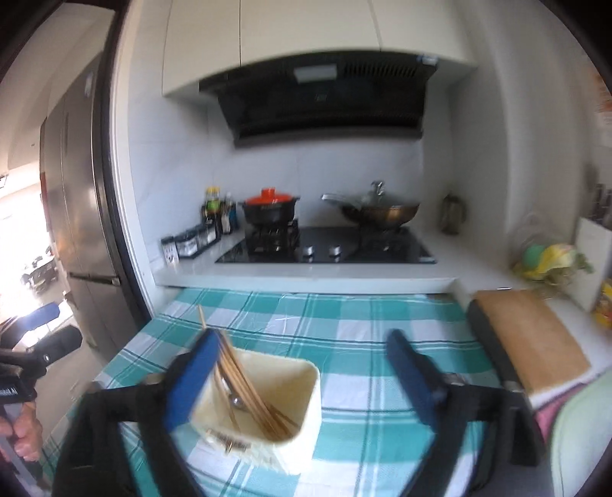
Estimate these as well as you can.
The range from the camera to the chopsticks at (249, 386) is 28.8 cm.
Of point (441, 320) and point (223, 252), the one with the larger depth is point (223, 252).
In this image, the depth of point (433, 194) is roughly 99.3 cm.
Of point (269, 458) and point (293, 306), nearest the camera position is point (269, 458).
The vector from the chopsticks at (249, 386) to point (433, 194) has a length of 113.1 cm.
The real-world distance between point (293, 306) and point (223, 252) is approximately 44.8 cm.
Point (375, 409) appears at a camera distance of 31.8 cm.
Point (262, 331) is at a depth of 53.9 cm.
